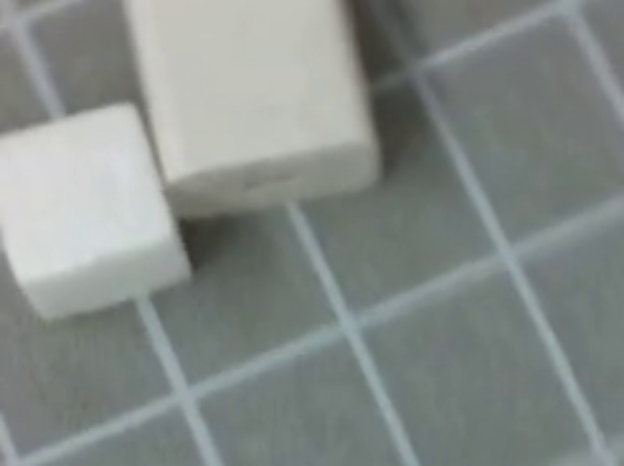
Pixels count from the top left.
Q: How far are the smaller white cube at x=84, y=206 and the white block at x=244, y=62 from each other in m? Return JSON.
A: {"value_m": 0.047}
Q: Does a 0.02 meters opening suffice to grasp the smaller white cube across its width? Return JSON.
A: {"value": false}
Q: At what distance from the camera does the white block appear in m? Return JSON.
A: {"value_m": 0.331}
